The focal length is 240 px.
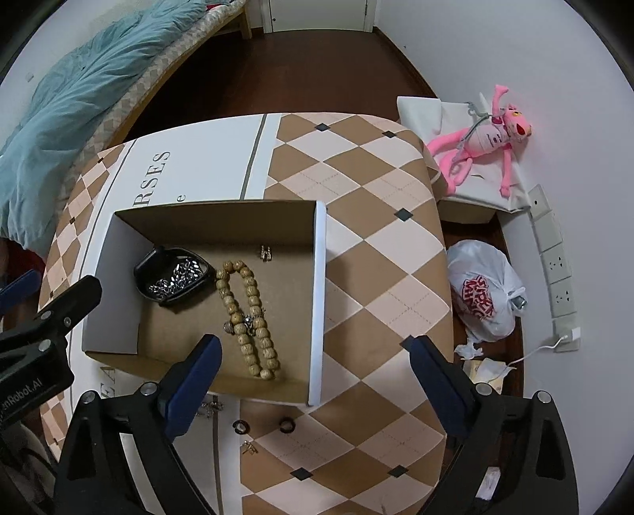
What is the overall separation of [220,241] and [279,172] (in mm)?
97

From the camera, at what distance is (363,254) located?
0.211m

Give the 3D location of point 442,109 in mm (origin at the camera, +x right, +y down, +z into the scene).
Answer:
(424, -535, 604)

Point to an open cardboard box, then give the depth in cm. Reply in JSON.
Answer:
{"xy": [317, 300], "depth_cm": 12.7}

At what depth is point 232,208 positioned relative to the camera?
0.157m

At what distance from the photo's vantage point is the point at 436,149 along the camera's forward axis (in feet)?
1.797

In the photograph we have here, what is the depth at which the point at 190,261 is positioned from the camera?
7.75 inches

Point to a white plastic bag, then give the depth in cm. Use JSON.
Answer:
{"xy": [483, 293], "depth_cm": 45.6}

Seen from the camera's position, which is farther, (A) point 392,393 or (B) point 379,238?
(B) point 379,238

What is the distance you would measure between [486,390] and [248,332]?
0.548ft

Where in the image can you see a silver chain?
[174,275]

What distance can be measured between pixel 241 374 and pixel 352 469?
12.6cm

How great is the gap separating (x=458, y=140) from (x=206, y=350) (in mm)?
773

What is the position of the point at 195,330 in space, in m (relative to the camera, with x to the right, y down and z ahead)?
(-0.103, 0.052, 0.189)

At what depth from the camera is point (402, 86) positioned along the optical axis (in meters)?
1.001

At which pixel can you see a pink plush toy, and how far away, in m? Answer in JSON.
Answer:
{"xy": [483, 146], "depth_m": 0.504}

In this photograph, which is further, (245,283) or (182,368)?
(245,283)

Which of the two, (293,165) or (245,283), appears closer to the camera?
(245,283)

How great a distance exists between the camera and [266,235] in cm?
19.2

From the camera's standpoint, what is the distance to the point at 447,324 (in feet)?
0.623

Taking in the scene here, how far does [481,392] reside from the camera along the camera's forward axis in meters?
0.062

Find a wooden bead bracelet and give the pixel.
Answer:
[248, 312]
